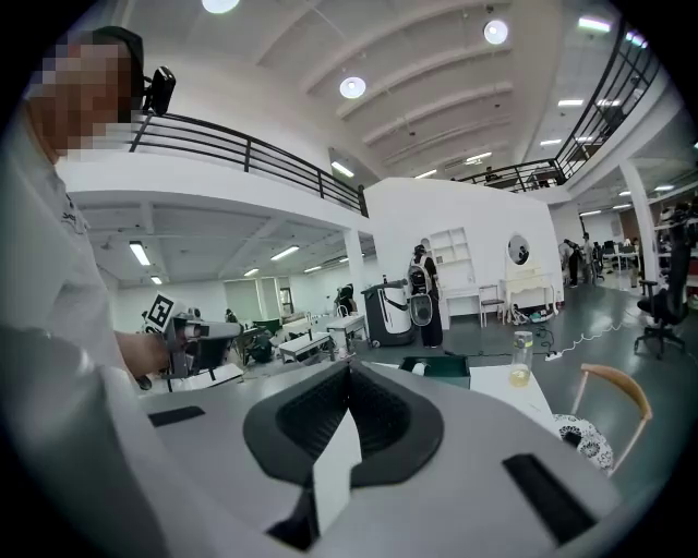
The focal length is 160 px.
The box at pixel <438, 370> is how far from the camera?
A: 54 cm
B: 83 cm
A
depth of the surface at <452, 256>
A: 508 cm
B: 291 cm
B
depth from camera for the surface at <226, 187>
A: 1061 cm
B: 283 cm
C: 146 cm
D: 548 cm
C
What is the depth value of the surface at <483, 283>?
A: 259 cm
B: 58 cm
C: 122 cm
A
